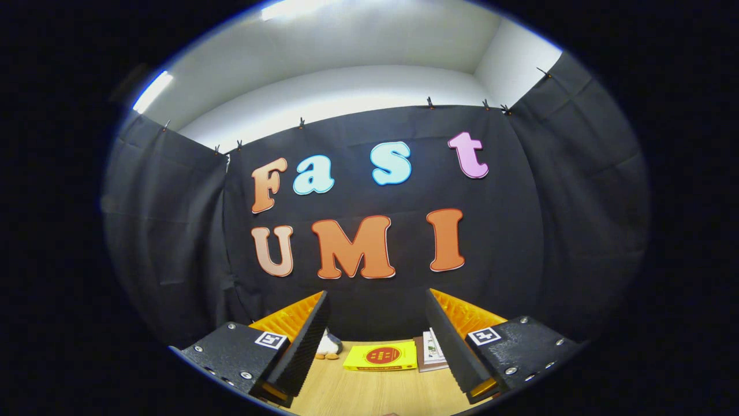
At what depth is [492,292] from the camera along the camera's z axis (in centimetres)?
68.1

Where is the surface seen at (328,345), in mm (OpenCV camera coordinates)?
(-187, 582, 559)

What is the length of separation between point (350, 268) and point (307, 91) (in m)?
1.742

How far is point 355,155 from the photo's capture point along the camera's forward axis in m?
0.918

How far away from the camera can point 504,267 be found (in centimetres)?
69.0

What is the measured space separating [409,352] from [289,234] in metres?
0.838

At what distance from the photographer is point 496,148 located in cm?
79.0

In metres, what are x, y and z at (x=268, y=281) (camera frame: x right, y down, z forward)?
(-0.628, 0.436, 0.917)

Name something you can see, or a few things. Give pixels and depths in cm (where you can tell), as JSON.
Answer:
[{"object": "bench", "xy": [369, 393]}, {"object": "yellow book", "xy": [381, 355], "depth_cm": 51.0}]

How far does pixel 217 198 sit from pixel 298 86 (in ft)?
4.662

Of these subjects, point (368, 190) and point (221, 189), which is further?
point (221, 189)

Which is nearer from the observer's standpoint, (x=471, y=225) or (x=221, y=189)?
(x=471, y=225)

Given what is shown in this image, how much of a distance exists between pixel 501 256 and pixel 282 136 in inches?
60.78

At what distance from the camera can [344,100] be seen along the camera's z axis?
1180 millimetres

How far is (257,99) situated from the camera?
1.437 m

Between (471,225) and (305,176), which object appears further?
(305,176)

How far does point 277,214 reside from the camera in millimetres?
960

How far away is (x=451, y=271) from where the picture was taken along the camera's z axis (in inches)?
29.05
